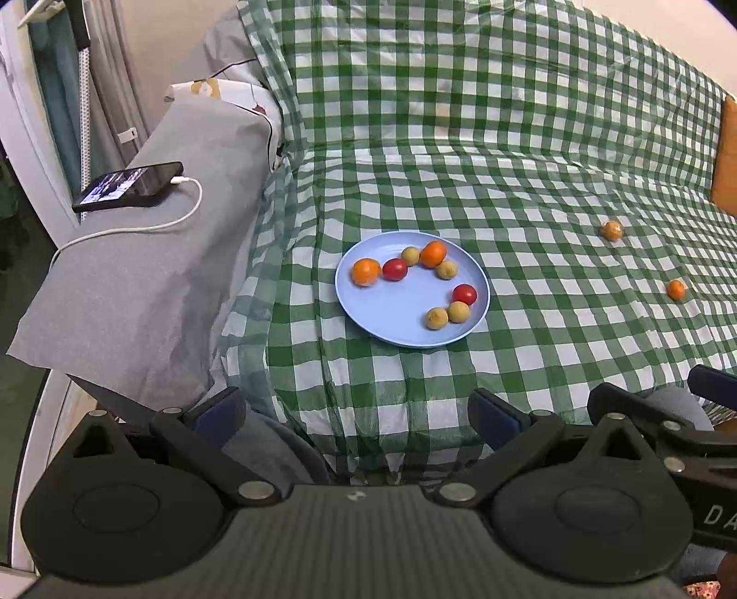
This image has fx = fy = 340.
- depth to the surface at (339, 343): 39.1 cm.
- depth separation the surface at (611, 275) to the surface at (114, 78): 11.9 cm.
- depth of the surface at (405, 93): 62.6 cm.
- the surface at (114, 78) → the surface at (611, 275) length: 122.1 cm.
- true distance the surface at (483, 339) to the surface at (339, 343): 17.4 cm.
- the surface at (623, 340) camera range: 38.4 cm.
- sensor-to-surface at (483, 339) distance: 39.6 cm.
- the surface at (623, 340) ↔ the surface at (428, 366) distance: 30.4 cm.
